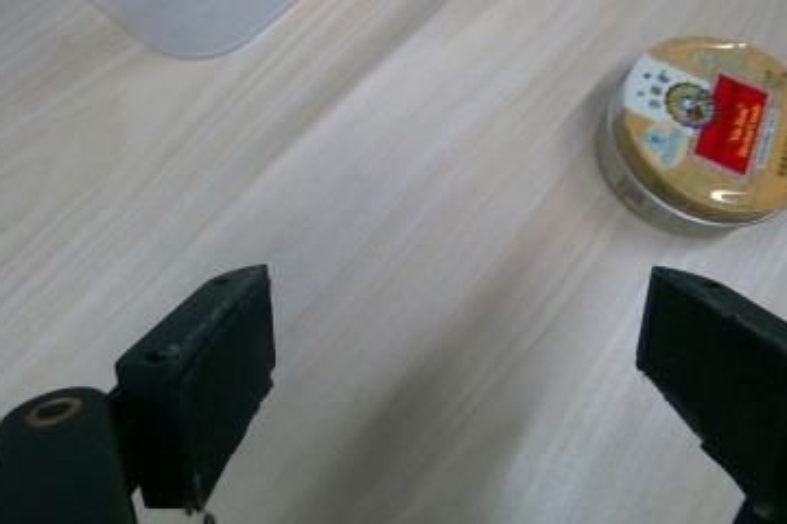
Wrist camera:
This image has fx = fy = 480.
How about the round gold tin, does it exceed 100 millimeters across? -> no
